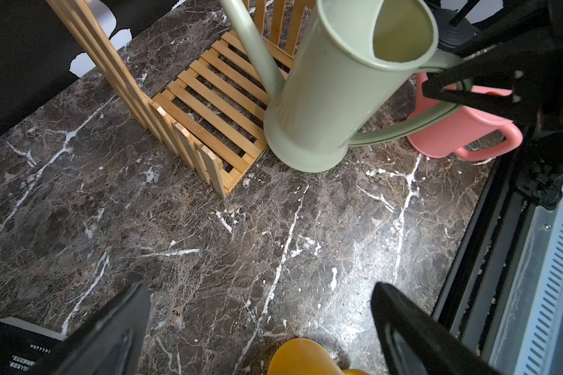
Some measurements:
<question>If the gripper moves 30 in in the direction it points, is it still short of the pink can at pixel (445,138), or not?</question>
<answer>No.</answer>
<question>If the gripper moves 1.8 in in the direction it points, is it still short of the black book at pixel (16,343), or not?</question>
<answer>Yes.</answer>
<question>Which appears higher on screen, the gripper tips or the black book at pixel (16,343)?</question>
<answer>The gripper tips.</answer>
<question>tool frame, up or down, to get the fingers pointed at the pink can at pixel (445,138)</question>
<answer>Down.</answer>
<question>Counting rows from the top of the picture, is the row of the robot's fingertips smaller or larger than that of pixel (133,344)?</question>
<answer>Smaller.</answer>
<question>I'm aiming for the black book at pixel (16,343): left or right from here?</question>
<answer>Left.</answer>
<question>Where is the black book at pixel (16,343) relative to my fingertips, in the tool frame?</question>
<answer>12.0 in left, 9.3 in down, 4.0 in forward.</answer>
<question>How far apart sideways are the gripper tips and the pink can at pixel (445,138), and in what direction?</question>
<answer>12.2 in right.</answer>
